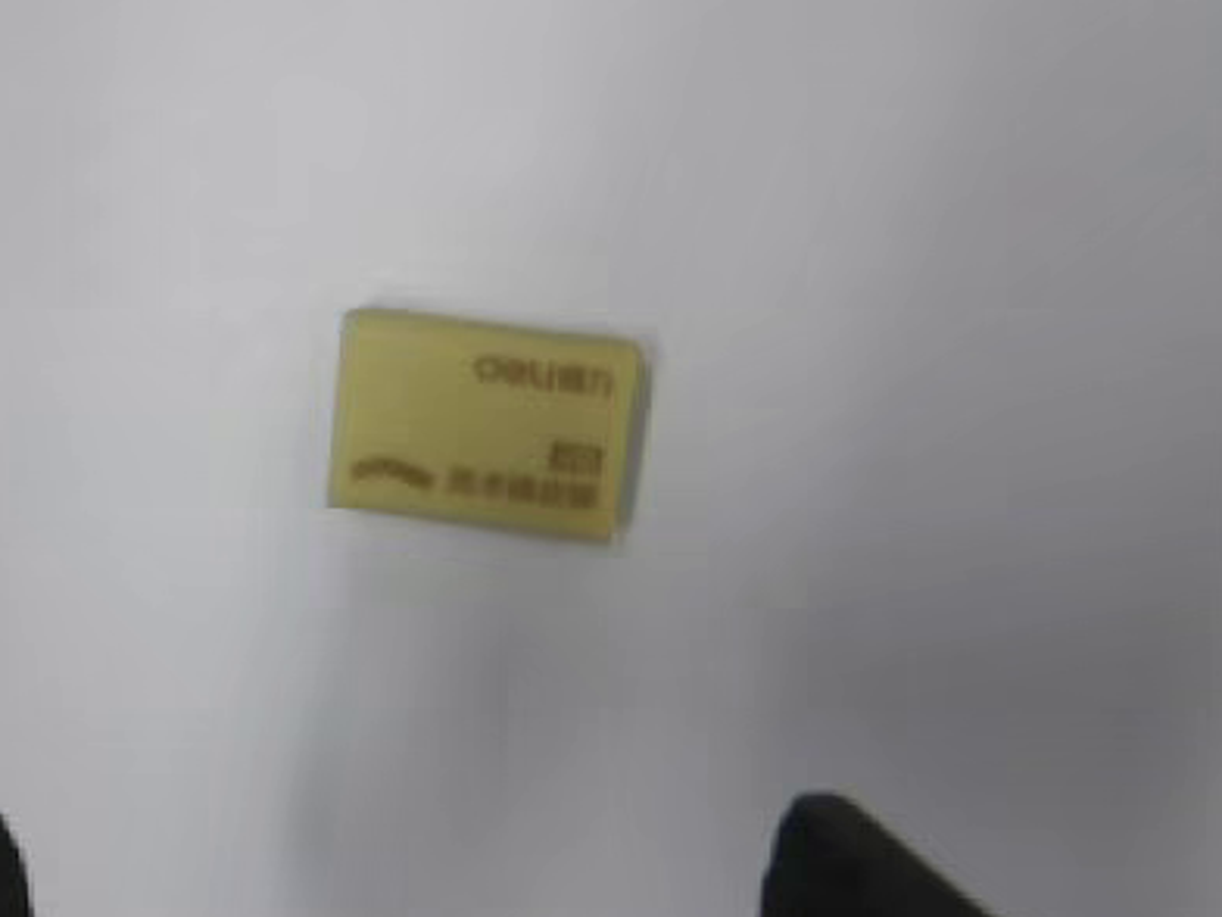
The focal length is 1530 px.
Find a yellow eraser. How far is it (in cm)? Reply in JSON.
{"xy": [475, 422], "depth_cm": 16.0}
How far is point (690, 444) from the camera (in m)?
0.17
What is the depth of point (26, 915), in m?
0.12
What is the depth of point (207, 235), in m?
0.17
